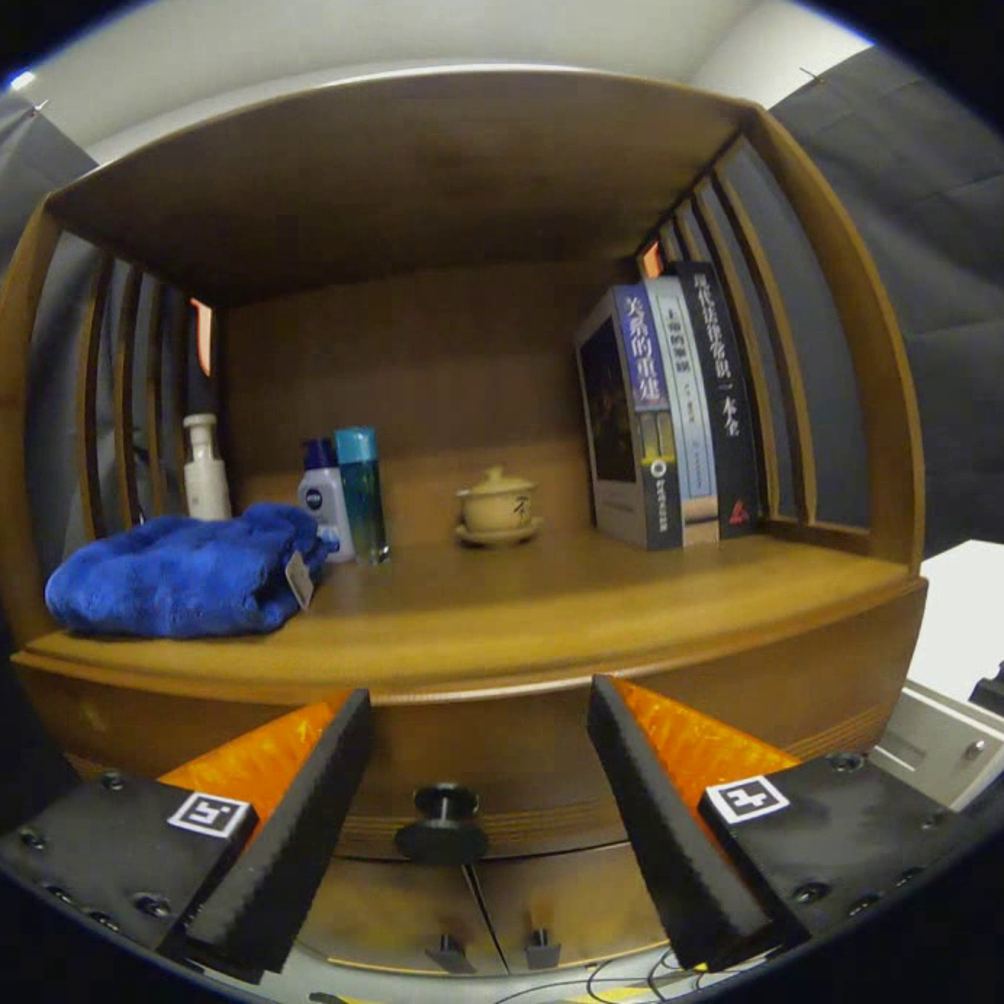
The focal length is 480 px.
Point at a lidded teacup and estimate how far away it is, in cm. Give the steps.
Location: (498, 507)
Endpoints: (457, 507), (531, 507)
Span in pixels = 531 − 457 = 74 px
Physical span ≈ 7.4 cm
Distance = focal length × physical span / span in pixels = 480 × 7.4 / 74 = 48.0 cm
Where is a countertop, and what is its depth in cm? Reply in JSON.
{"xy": [534, 599], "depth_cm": 27.8}
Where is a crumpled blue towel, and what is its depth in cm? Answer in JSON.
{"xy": [179, 576], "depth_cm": 22.9}
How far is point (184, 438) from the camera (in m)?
0.44
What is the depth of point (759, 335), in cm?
31.8
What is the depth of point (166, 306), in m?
0.40
